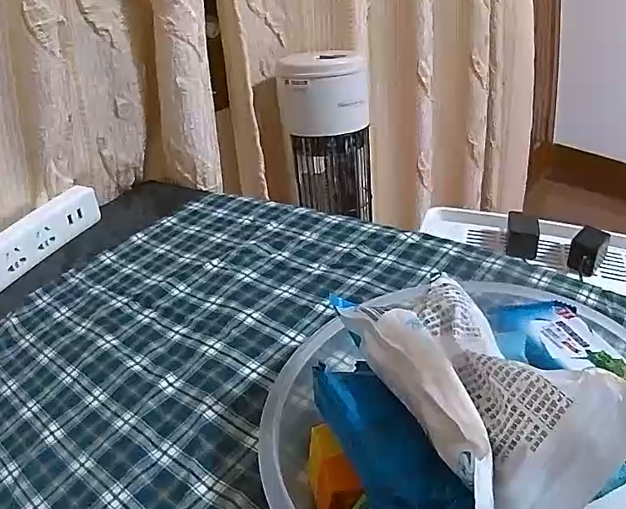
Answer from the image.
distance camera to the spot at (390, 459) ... 17.5 cm
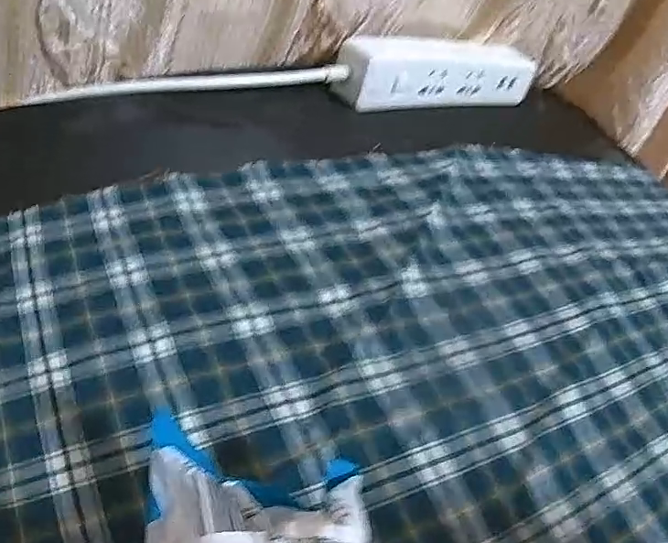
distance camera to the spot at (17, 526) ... 13.2 cm
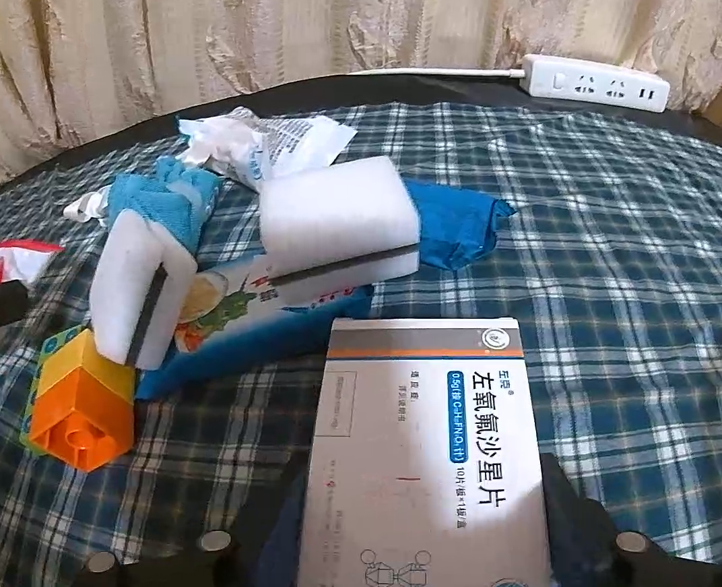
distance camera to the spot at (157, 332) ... 13.7 cm
